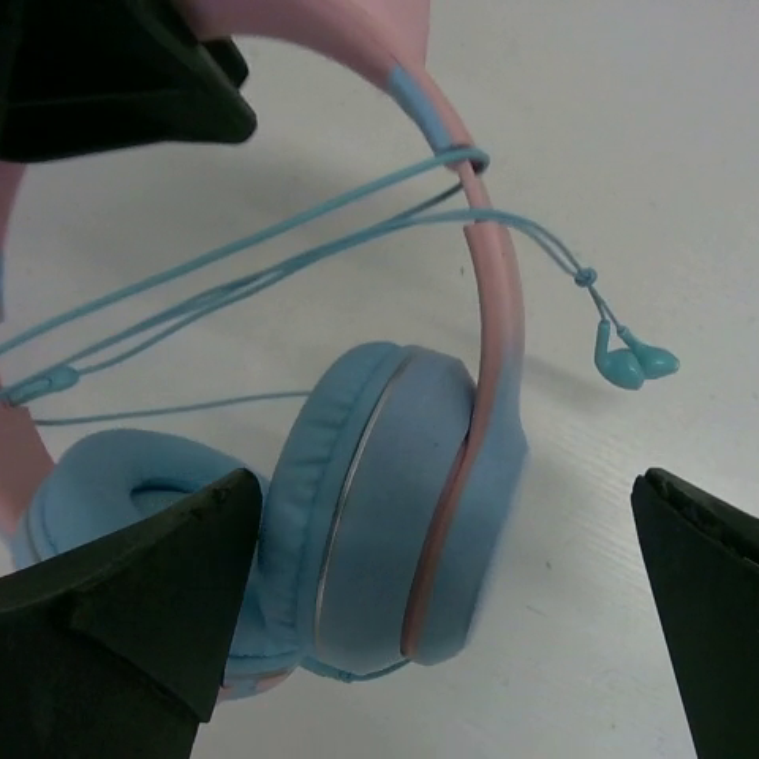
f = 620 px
Question: Suppose the headphones and the pink headband swapped positions. From the camera's view, which side of the pink headband would the headphones sit on, left or right?
1: right 2: left
Answer: 2

Question: In a 1x2 grid whose cells are indexed by increasing x, which cell contains the pink headband, column 0 or column 1?
1: column 0 2: column 1
Answer: 1

